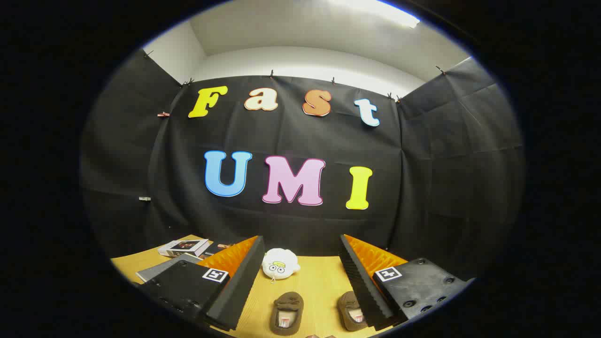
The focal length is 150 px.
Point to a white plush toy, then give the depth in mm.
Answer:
(280, 264), 503 mm

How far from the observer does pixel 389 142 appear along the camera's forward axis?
104.3cm

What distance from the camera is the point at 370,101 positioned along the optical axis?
1071mm

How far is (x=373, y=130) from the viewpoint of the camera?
1.04 m

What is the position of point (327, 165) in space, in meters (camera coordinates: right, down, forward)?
(0.145, -0.071, 0.955)

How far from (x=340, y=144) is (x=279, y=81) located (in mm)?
744

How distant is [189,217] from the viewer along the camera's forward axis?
0.80m

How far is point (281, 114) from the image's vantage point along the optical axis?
0.95 meters

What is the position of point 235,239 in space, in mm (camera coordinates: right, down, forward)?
(-436, 464, 814)

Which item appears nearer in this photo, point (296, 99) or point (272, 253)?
point (272, 253)

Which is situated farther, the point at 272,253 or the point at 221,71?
the point at 221,71

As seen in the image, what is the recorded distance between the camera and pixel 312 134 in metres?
0.96

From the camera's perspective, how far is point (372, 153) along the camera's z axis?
101.0 centimetres

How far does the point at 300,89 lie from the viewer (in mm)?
994

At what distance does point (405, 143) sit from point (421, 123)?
0.790 feet

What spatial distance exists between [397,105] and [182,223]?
6.820 ft

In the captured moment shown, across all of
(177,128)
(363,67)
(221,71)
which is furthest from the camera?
(363,67)

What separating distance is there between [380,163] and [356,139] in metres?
0.26

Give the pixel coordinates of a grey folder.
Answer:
[162, 268]
